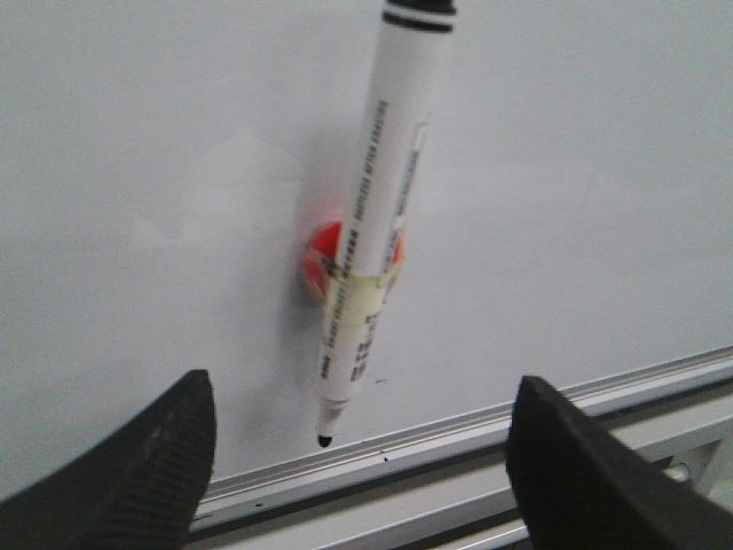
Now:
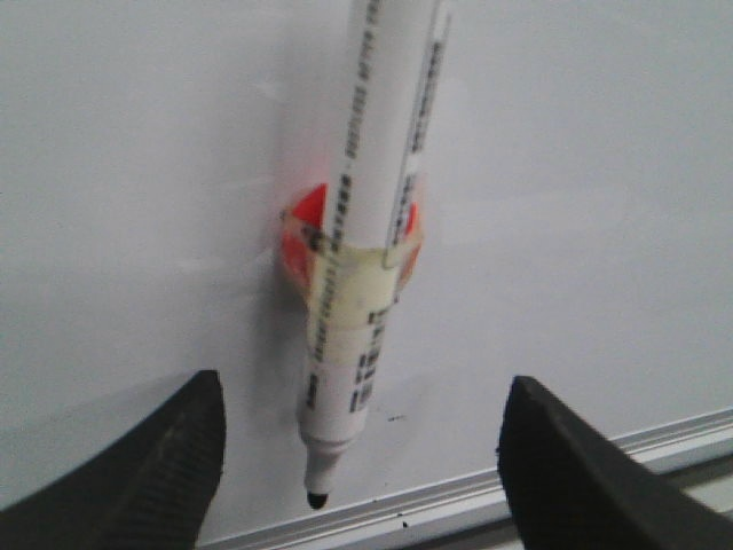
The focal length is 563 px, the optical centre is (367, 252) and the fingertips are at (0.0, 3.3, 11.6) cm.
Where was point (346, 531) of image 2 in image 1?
[339, 465]
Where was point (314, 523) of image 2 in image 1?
[319, 458]
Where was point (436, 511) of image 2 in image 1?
[411, 448]
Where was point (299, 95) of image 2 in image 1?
[321, 158]
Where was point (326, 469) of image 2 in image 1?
[332, 419]
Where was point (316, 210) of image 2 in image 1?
[332, 244]
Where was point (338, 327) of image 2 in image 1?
[345, 325]
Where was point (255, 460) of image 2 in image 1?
[277, 412]
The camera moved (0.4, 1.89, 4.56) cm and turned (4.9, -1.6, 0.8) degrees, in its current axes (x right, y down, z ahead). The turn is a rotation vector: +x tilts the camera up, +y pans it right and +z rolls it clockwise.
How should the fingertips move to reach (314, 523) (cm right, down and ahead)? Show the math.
In image 1: (319, 458)
Lens distortion: small
With the camera's turn undone = (319, 458) rotated by (-4.9, 1.6, -0.8) degrees = (337, 515)
Parallax in x = 337 − 314 = 23 px
Pixels from centre = 337 − 367 = -30 px
Depth = (focal length × move right − pixels from centre × move ahead) / parallax = (563 × 0.4 − (-30) × 4.56) / 23 = (225.2 − (-136.8)) / 23 = 362 / 23 = 15.7 cm
Right of the camera = (x − centre x) × depth / focal length = (314 − 367) × 15.7 / 563 = -1.5 cm
Down from the camera = (y − centre y) × depth / focal length = (523 − 252) × 15.7 / 563 = 7.6 cm
From the fingertips = (right, down, depth) − fingertips = (-1.5, 7.6, 15.7) − (0.0, 3.3, 11.6) = (-1.5, 4.3, 4.1) cm
If I closed now, would that point be between the fingertips? no
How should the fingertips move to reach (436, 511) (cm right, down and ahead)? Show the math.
In image 1: (411, 448)
Lens distortion: small
With the camera's turn undone = (411, 448) rotated by (-4.9, 1.6, -0.8) degrees = (432, 504)
Parallax in y = 504 − 511 = -7 px, too small to triangulate
Depth ≈ 17.6 cm
Right of the camera = (x − centre x) × depth / focal length = (436 − 367) × 17.6 / 563 = 2.2 cm
Down from the camera = (y − centre y) × depth / focal length = (511 − 252) × 17.6 / 563 = 8.1 cm
From the fingertips = (right, down, depth) − fingertips = (2.2, 8.1, 17.6) − (0.0, 3.3, 11.6) = (2.2, 4.8, 6.0) cm
If I closed now, would that point be between the fingertips? no
